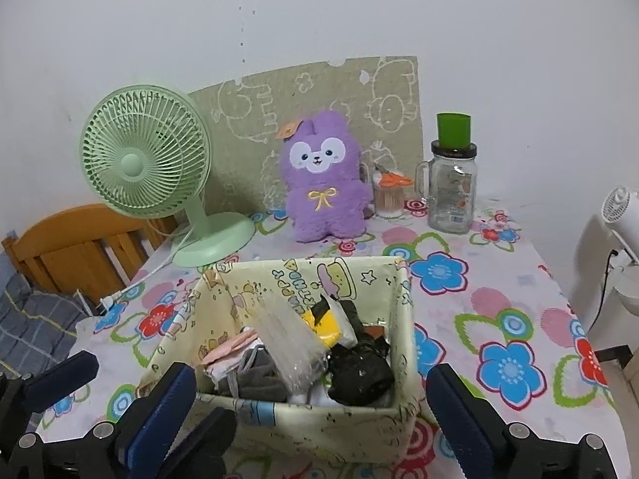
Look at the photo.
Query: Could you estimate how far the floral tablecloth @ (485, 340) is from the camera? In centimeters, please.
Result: 28.5 centimeters
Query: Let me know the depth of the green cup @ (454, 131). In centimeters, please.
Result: 35.8 centimeters
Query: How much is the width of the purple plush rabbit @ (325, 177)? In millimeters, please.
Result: 124 millimeters
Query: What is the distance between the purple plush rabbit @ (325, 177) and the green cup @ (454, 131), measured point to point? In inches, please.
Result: 8.3 inches
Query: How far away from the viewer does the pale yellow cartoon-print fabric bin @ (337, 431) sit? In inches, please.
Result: 6.6 inches
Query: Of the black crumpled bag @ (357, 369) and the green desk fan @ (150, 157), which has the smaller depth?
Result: the black crumpled bag
